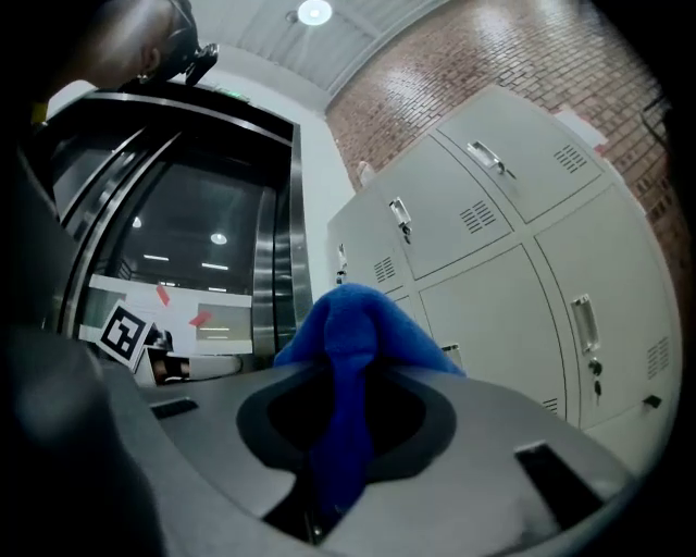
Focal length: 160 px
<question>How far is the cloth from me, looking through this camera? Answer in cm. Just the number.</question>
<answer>9</answer>
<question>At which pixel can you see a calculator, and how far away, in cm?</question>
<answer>Not visible.</answer>
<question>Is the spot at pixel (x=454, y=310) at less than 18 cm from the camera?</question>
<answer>No.</answer>
